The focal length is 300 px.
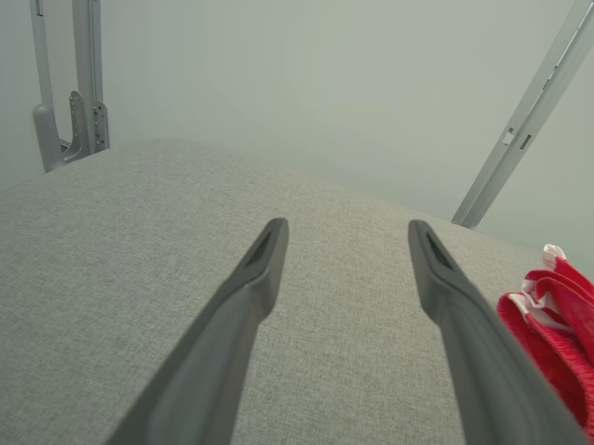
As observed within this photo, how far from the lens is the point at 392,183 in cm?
73.9

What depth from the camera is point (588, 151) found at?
1.917 feet

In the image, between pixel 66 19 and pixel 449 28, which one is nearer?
pixel 449 28

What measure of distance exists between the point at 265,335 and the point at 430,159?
61.9 centimetres

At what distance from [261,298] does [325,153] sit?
27.46 inches

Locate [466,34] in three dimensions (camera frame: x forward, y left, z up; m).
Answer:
(0.546, -0.336, 0.377)

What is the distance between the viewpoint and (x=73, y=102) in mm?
845

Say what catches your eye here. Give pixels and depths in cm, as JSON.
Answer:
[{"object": "garment", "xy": [558, 315], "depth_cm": 22.0}]

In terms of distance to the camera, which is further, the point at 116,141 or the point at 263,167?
the point at 116,141

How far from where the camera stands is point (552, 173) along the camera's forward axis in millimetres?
629

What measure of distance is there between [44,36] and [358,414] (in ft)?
2.963

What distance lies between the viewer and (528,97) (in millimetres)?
570

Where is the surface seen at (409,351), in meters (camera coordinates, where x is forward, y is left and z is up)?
(0.232, -0.089, -0.102)

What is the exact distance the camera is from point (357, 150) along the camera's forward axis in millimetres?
720

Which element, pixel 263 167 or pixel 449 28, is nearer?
pixel 263 167

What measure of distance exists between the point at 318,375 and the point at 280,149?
2.096ft

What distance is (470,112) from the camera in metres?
0.612

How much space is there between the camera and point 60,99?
2.659 feet
